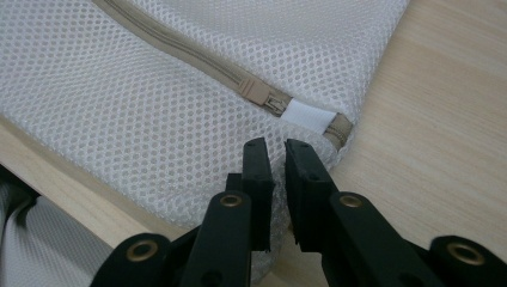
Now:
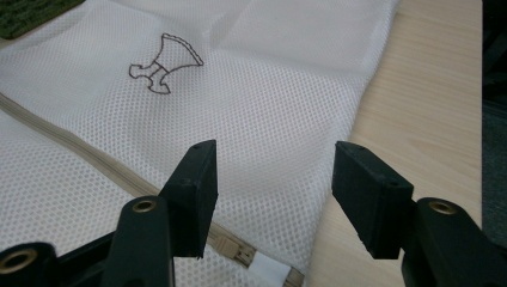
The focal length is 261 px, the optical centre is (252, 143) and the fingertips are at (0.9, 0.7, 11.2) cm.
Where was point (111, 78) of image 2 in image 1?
out of view
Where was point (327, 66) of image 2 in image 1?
out of view
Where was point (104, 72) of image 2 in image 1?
out of view
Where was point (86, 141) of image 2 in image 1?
out of view
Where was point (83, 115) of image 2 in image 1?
out of view
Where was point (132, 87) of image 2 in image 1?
out of view
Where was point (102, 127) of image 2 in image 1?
out of view
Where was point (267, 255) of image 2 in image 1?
[305, 102]
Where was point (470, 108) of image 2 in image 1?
out of view
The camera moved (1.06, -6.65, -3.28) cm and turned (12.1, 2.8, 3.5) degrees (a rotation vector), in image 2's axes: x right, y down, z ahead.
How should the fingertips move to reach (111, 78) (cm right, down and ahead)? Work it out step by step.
Match in image 1: out of view, so can't triangulate
Depth by eye ≈ 24.6 cm
Right of the camera = (x - centre x) * depth / focal length = (111 - 252) * 24.6 / 261 = -13.3 cm
Down from the camera = (y - centre y) * depth / focal length = (78 - 143) * 24.6 / 261 = -6.1 cm
From the fingertips = (right, down, depth) - fingertips = (-13.3, -6.1, 24.6) - (0.9, 0.7, 11.2) = (-14.2, -6.8, 13.4) cm
Between the fingers? no
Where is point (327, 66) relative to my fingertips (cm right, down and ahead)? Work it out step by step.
Match in image 1: out of view, so can't triangulate
Depth by eye ≈ 27.7 cm
Right of the camera = (x - centre x) * depth / focal length = (327 - 252) * 27.7 / 261 = 8.0 cm
Down from the camera = (y - centre y) * depth / focal length = (66 - 143) * 27.7 / 261 = -8.2 cm
From the fingertips = (right, down, depth) - fingertips = (8.0, -8.2, 27.7) - (0.9, 0.7, 11.2) = (7.1, -8.9, 16.5) cm
Between the fingers? no
